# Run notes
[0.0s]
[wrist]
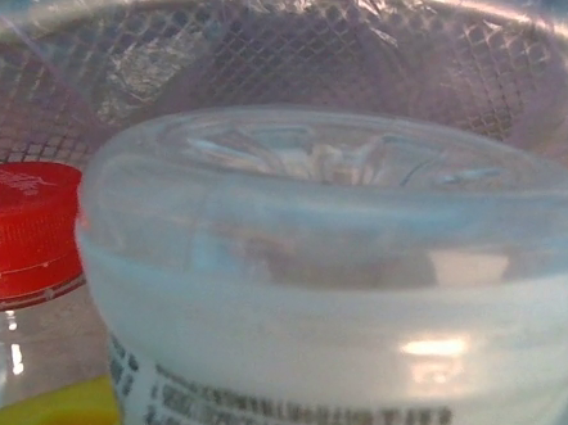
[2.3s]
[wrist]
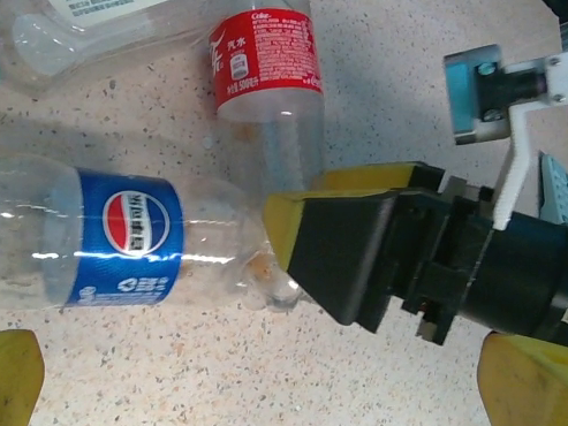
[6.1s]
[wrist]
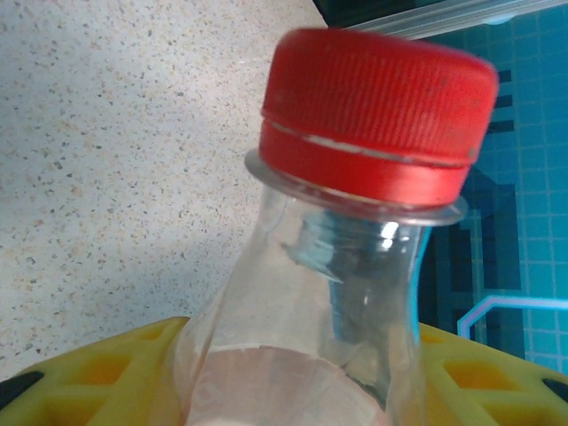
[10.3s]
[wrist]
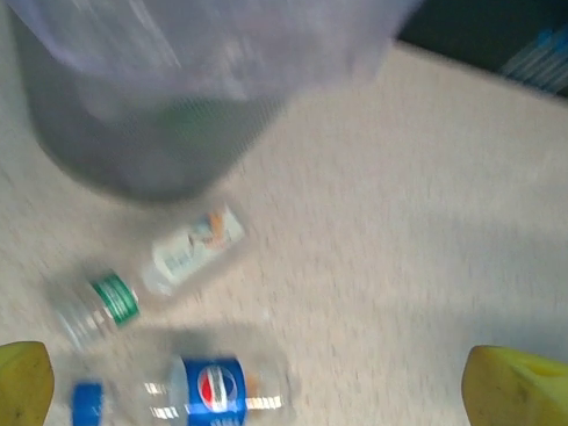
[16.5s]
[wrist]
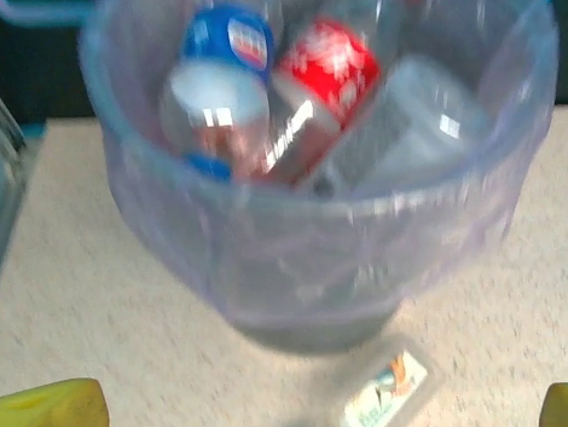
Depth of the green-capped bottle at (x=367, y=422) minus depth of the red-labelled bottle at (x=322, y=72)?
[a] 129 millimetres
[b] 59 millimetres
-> [b]
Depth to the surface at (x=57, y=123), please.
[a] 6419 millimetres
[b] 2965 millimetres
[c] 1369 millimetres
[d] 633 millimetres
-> [d]
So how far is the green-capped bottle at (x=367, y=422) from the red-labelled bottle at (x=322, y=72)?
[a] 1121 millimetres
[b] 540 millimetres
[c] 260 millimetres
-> [c]
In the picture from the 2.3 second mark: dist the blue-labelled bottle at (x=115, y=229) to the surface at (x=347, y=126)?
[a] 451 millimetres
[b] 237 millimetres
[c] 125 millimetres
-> [b]
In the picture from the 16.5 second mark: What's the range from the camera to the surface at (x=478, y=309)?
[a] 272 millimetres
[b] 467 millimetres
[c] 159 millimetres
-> [b]
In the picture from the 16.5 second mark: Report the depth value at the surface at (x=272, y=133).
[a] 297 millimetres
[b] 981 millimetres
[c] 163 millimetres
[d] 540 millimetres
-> [a]
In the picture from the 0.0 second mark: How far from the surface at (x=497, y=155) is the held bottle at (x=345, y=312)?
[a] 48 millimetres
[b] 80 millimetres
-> [b]
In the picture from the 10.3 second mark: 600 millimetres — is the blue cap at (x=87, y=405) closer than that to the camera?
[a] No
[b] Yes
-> [b]
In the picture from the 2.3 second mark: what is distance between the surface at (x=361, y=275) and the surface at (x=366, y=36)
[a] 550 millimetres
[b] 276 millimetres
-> [b]
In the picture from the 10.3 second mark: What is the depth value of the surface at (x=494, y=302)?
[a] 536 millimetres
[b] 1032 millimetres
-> [a]
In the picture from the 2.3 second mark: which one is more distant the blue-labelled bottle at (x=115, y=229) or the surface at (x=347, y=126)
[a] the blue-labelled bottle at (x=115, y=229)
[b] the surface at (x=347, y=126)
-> [b]
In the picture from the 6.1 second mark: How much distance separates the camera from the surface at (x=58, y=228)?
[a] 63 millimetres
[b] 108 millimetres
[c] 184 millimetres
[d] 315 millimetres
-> [c]
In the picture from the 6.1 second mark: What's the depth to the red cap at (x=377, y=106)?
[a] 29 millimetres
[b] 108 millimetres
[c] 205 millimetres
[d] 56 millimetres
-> [d]
